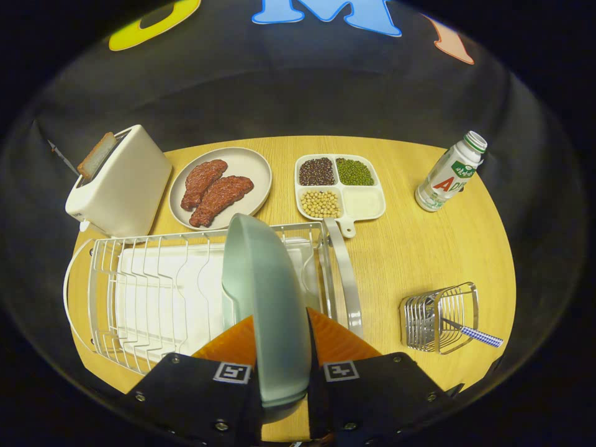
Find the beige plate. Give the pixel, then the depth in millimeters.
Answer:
x=221, y=186, 338 mm
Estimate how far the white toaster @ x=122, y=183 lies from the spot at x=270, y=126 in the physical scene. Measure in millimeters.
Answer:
401
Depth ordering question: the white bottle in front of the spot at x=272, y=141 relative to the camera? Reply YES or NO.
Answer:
YES
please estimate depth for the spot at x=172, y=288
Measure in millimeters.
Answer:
256
